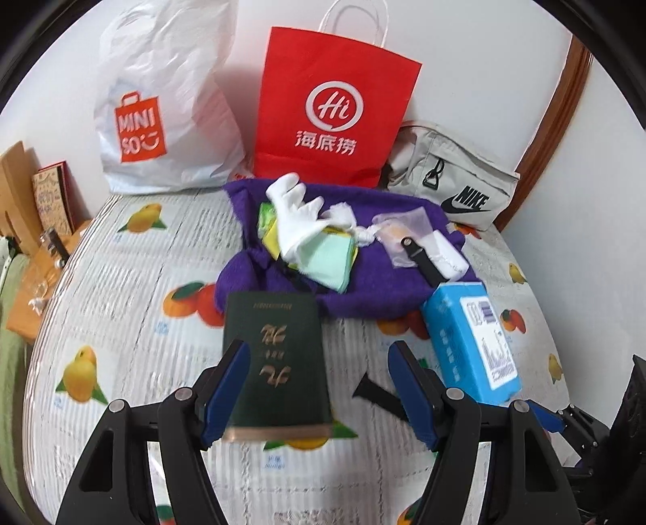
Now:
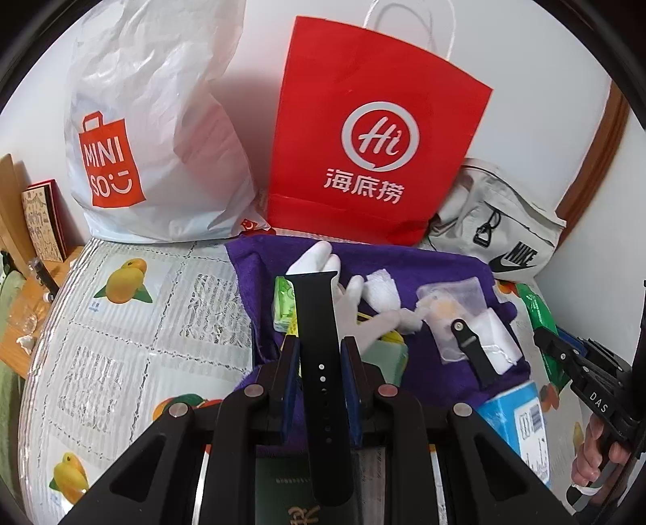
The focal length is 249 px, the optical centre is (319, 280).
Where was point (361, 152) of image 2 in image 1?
[321, 117]
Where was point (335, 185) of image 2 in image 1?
[304, 143]
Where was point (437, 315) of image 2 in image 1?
[390, 235]
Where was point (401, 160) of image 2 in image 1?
[351, 121]
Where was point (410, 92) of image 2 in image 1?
[353, 73]
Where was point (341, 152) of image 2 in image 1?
[306, 119]
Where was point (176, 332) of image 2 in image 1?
[185, 245]
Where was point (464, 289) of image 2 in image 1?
[412, 217]
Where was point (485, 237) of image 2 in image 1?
[433, 181]
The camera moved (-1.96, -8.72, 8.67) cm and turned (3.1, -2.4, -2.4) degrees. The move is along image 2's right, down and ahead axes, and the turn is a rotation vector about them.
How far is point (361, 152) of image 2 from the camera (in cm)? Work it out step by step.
Same point in image 1: (321, 117)
Lens distortion: too large to triangulate
Estimated depth ≈ 24.5 cm
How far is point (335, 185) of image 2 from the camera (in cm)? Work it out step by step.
Same point in image 1: (304, 143)
Lens distortion: too large to triangulate
Estimated depth ≈ 28.0 cm
